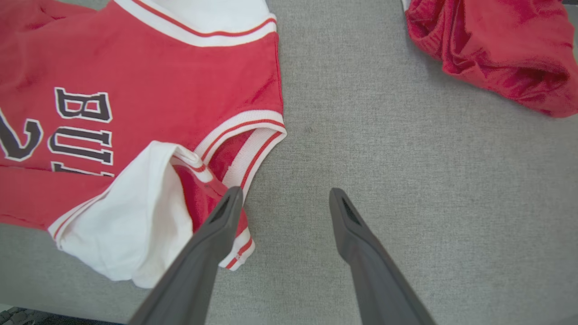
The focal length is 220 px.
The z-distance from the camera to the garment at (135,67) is 7 inches.
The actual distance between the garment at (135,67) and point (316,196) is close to 7 inches.
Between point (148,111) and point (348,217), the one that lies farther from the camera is point (148,111).
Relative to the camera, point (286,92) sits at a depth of 7 inches.
